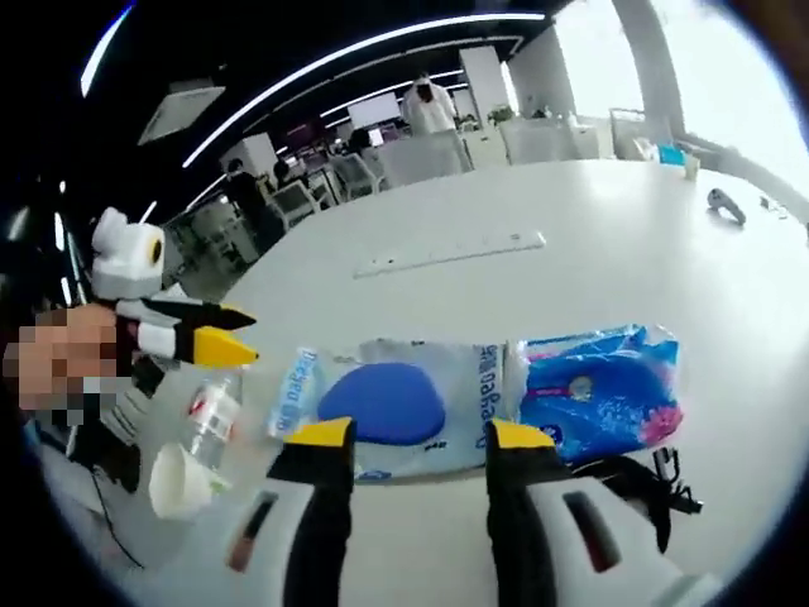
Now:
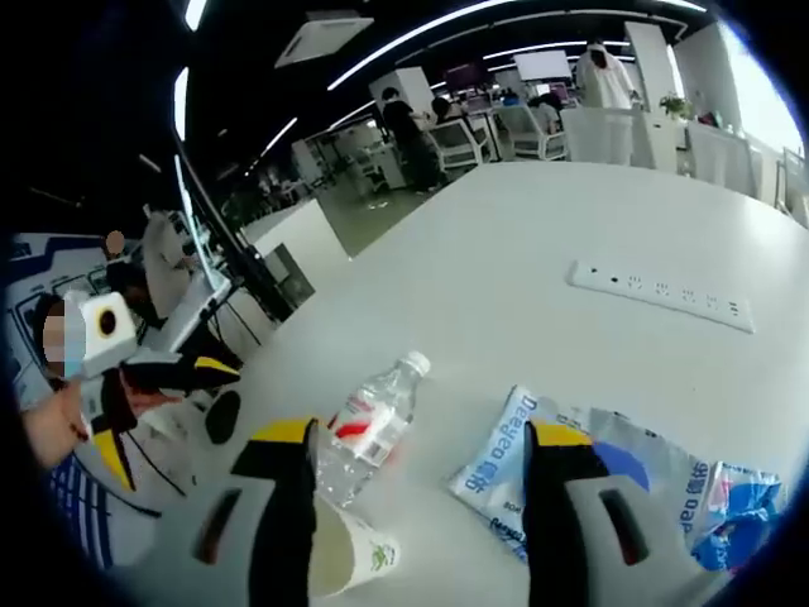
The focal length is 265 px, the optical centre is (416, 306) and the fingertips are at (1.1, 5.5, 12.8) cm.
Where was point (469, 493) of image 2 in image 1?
[282, 433]
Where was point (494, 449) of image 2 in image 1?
[288, 393]
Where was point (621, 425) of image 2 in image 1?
[388, 346]
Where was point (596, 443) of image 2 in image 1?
[366, 365]
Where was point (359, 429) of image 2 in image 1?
[200, 405]
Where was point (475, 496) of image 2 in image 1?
[285, 432]
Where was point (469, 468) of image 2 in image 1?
[275, 413]
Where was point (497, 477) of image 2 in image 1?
[298, 414]
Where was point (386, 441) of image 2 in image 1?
[223, 416]
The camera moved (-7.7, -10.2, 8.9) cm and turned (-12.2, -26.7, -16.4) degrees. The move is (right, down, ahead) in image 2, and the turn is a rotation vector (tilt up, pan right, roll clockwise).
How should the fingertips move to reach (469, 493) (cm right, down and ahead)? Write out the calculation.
Match in image 1: (282, 433)
Lens distortion: too large to triangulate
Depth by eye ≈ 16.2 cm
Right of the camera ≈ 4.0 cm
Down from the camera ≈ 14.2 cm
Offset = (right, down, depth) − fingertips = (4.0, 14.2, 16.2) − (1.1, 5.5, 12.8) = (2.9, 8.7, 3.4) cm
Between the fingers? no
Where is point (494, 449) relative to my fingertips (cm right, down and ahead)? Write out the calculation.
Match in image 1: (288, 393)
Lens distortion: too large to triangulate
Depth by eye ≈ 17.7 cm
Right of the camera ≈ 6.0 cm
Down from the camera ≈ 11.0 cm
Offset = (right, down, depth) − fingertips = (6.0, 11.0, 17.7) − (1.1, 5.5, 12.8) = (4.9, 5.5, 4.9) cm
Between the fingers? no
